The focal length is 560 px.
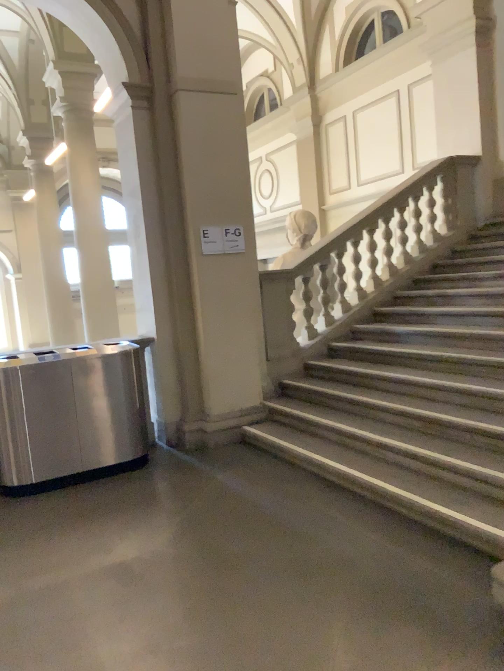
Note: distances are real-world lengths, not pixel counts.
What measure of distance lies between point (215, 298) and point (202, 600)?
2.83 metres

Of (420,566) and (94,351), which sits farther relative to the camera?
(94,351)

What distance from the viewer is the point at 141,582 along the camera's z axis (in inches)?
110

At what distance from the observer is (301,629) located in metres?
2.31

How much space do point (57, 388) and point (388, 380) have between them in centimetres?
263

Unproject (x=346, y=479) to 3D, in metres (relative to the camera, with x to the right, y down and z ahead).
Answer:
(0.61, 0.96, 3.70)

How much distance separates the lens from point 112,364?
14.6ft

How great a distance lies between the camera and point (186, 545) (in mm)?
3143

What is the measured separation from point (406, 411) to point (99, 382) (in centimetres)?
235

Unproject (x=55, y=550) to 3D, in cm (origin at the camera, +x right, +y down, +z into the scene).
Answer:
(-113, 125, 323)

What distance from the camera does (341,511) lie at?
3.42m

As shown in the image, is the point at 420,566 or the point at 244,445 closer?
the point at 420,566

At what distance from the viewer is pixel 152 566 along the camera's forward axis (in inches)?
116

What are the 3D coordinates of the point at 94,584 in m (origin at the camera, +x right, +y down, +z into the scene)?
(-0.79, 1.25, 2.81)

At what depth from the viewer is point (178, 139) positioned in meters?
5.00

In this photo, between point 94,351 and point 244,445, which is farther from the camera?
point 244,445

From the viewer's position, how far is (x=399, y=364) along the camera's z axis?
15.9 feet

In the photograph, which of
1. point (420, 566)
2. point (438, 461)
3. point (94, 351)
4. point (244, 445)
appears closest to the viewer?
point (420, 566)

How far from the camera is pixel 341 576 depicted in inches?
105

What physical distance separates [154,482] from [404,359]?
2339 mm

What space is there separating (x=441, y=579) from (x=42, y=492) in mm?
2894

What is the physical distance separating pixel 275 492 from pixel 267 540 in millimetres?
701

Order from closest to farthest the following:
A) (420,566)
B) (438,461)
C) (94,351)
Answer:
1. (420,566)
2. (438,461)
3. (94,351)
